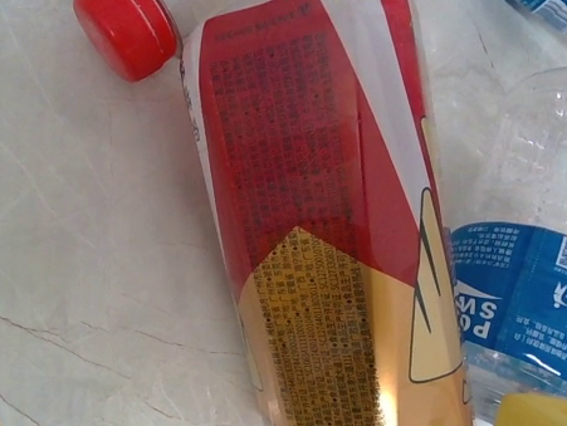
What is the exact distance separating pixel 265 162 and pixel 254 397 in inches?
3.77

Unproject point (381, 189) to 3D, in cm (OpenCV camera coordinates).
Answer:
(2.4, -0.6, 12.3)

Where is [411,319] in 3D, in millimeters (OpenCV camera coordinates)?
(32, 27, 128)

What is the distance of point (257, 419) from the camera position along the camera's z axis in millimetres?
178

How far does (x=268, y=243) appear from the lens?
0.131m

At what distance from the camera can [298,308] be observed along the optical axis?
0.130 metres

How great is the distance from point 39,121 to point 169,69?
4.8cm

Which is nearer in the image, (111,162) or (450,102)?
(111,162)

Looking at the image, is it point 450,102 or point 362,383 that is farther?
point 450,102

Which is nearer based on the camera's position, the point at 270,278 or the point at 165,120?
the point at 270,278

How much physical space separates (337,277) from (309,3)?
0.218 feet

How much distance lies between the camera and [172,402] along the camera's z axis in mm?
163

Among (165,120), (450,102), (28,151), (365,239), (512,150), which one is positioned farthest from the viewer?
(450,102)

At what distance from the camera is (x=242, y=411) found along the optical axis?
175 mm

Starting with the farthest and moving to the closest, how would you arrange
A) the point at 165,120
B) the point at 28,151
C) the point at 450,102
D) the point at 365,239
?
the point at 450,102 → the point at 165,120 → the point at 28,151 → the point at 365,239

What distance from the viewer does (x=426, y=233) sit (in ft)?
0.419

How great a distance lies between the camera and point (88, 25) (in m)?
0.142

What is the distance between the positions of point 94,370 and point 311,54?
0.379 feet

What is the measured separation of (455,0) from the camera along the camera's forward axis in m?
0.244

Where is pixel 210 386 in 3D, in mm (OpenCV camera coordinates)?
(-26, 61, 170)

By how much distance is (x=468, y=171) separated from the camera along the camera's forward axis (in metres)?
0.239

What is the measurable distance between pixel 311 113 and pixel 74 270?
0.295 ft

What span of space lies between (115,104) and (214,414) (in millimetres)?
112
